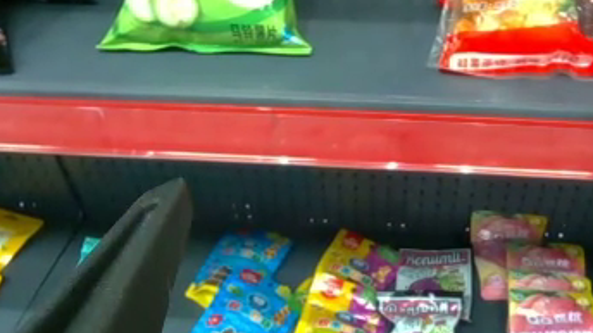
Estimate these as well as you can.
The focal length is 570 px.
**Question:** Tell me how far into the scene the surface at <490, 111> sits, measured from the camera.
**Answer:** Maybe 37.9cm.

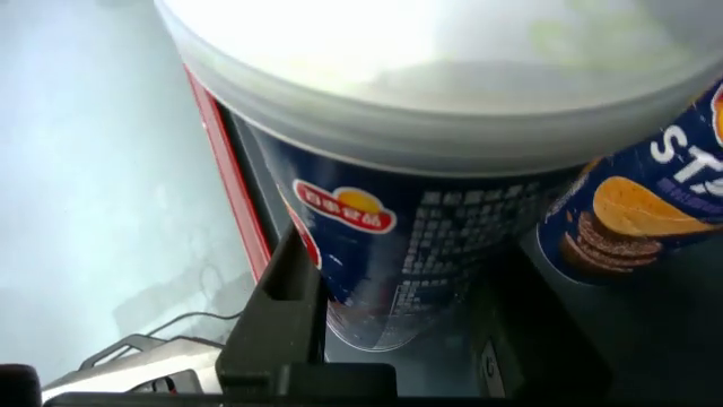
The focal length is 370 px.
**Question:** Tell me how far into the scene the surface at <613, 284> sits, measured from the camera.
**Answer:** Maybe 24.9cm.

